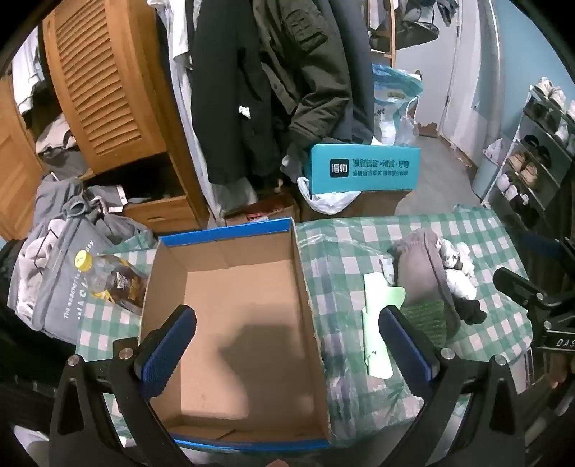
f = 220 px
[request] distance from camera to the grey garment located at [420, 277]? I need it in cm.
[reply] About 31.4 centimetres.
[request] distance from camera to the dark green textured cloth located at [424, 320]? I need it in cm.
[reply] About 26.8 centimetres.
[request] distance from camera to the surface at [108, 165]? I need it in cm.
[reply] About 58.3 centimetres.
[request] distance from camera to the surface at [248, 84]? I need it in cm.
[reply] About 44.8 centimetres.
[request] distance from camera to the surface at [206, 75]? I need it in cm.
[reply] About 39.3 centimetres.
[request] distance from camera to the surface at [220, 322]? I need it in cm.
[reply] About 34.6 centimetres.
